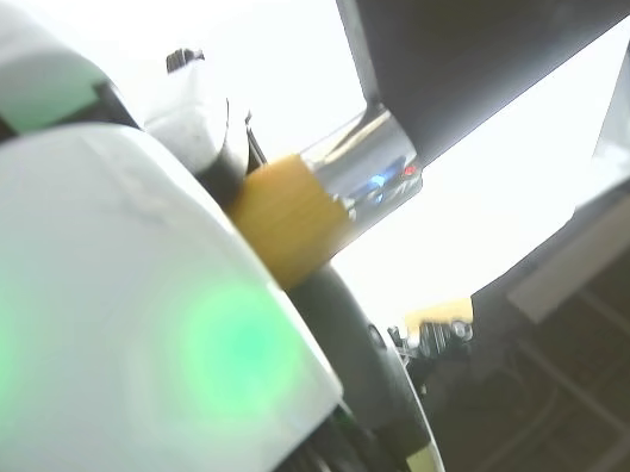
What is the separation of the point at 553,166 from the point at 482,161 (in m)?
0.160

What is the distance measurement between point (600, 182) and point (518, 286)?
1299 millimetres

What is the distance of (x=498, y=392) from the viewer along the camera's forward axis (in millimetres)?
1709

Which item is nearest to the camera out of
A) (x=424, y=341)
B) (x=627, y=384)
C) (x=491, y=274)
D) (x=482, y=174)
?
(x=424, y=341)

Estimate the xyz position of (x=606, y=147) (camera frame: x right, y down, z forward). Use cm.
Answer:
(43.5, -13.5, 56.6)

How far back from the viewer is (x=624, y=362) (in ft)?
5.071

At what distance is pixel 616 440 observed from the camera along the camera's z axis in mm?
1426

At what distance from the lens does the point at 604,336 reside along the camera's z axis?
1.626m

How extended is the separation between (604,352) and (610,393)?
0.183 m

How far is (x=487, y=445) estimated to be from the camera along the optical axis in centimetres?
162.2

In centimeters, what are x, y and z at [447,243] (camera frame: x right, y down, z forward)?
(18.3, 1.1, 53.9)

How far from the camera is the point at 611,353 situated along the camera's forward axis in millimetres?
1585

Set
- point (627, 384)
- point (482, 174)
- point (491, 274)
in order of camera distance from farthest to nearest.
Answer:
point (627, 384), point (491, 274), point (482, 174)

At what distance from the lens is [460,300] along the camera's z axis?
33.9 cm

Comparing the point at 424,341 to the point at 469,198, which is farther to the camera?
the point at 469,198

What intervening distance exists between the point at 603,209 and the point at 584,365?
2.385 feet

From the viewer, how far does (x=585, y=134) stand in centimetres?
52.9

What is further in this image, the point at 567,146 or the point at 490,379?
the point at 490,379

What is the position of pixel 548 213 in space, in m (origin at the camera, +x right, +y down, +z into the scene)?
(0.384, -0.038, 0.627)

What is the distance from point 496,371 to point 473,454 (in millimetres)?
399

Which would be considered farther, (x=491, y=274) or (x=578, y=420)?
(x=578, y=420)

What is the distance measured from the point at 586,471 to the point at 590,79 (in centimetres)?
170.0

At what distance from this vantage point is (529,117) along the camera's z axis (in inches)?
17.78
